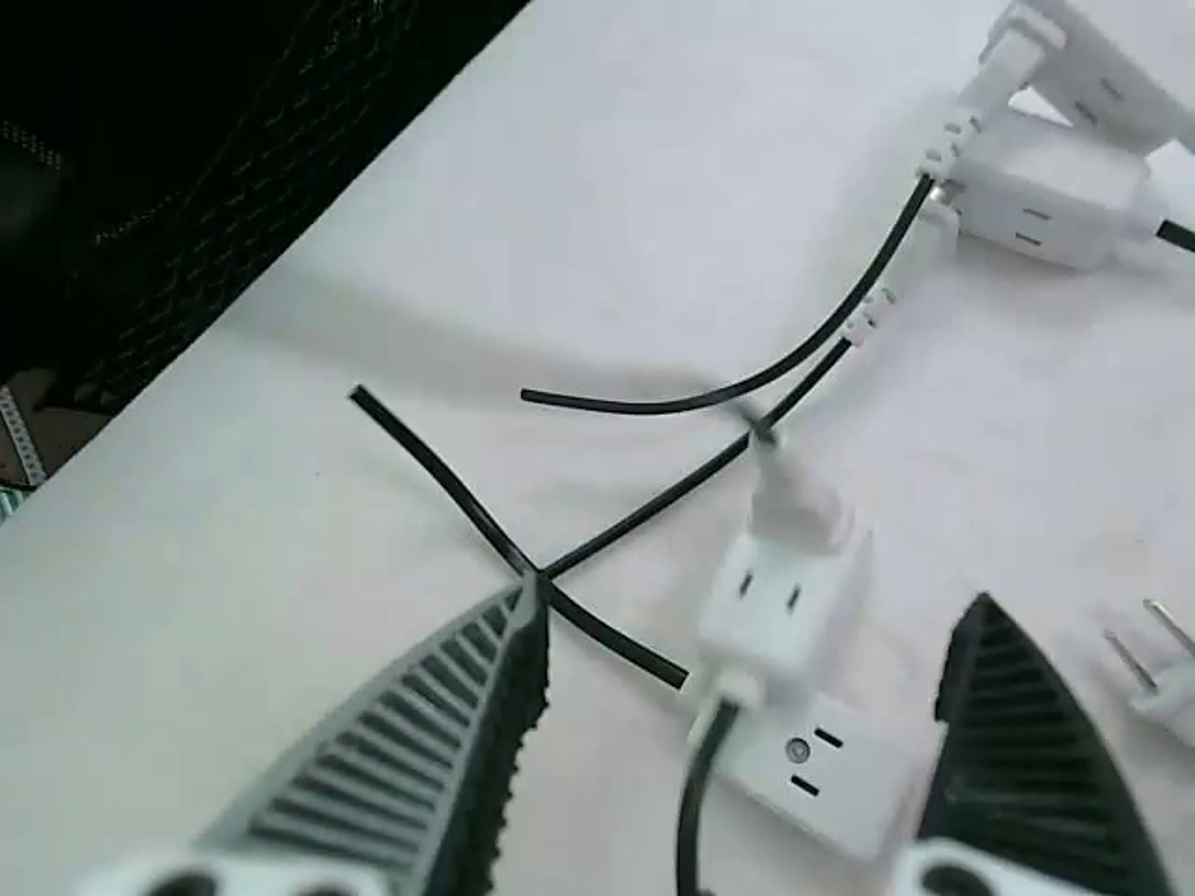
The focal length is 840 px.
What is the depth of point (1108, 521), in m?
0.208
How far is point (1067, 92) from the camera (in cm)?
20.1
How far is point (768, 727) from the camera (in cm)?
20.3
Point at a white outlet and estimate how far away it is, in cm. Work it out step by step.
Pixel: (811, 760)
Edge pixels: (789, 818), (854, 712)
Span in pixels = sqrt((854 - 789)^2 + (818 - 712)^2) = 124 px
Real span: about 2.9 cm
Distance from the camera = focal length * real span / span in pixels = 840 * 2.9 / 124 = 19.6 cm
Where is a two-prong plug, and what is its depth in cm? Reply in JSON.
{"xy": [1164, 700], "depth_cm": 19.3}
